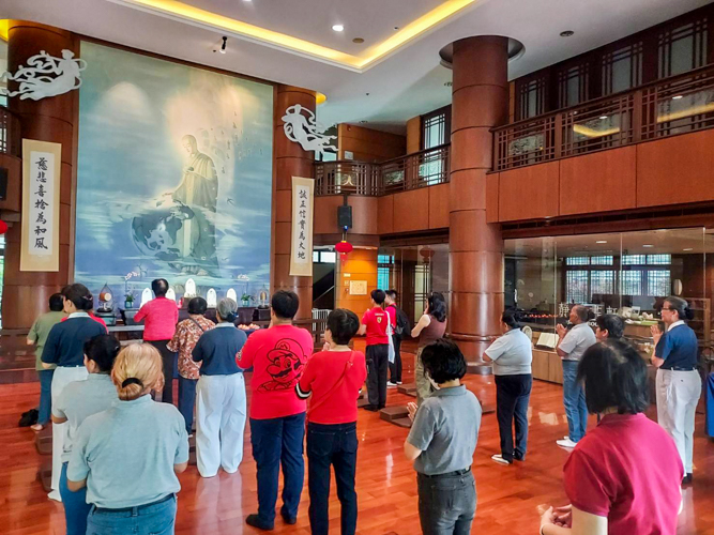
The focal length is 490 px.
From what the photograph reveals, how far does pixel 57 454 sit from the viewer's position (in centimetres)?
326

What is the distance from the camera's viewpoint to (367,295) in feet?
41.5

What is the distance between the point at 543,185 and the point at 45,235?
311 inches

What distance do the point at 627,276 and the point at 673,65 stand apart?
3553 mm

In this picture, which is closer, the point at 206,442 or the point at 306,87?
the point at 206,442

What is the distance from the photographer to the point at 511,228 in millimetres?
8500

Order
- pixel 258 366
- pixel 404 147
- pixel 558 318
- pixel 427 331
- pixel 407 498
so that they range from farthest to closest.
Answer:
1. pixel 404 147
2. pixel 558 318
3. pixel 427 331
4. pixel 407 498
5. pixel 258 366

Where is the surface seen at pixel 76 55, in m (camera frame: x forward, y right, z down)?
(8.40, -4.80, -3.63)

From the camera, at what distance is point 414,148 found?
41.3ft

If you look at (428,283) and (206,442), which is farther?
(428,283)

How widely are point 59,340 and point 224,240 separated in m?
6.81

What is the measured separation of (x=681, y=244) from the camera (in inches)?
248

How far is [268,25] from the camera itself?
27.1ft

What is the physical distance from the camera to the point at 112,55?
345 inches

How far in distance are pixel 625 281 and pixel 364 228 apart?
5.73m

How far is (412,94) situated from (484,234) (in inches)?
171

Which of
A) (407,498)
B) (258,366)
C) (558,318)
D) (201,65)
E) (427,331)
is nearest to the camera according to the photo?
(258,366)

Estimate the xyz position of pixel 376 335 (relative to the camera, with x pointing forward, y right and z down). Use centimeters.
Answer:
(591, 23, 82)

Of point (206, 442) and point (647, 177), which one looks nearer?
point (206, 442)

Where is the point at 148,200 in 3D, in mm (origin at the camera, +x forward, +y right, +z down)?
(9102, -3869, -1240)

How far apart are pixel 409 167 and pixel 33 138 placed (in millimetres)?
6895

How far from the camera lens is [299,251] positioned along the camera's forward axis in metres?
10.6

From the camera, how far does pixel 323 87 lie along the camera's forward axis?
10586 mm
